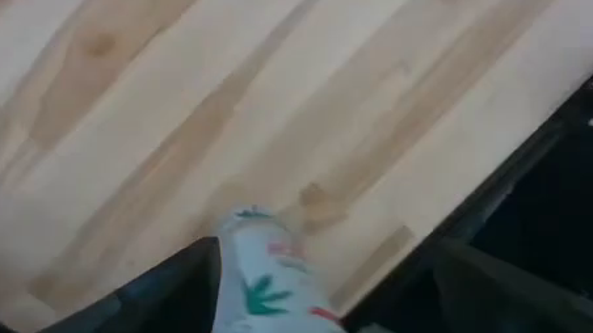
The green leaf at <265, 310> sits 0.161 metres from the camera.
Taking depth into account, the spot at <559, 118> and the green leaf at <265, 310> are 0.279 metres apart.
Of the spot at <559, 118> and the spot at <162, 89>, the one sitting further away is the spot at <559, 118>.
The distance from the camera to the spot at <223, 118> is 0.274 metres.
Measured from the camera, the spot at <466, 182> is 0.321 metres away.
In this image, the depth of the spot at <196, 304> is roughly 0.084 metres.
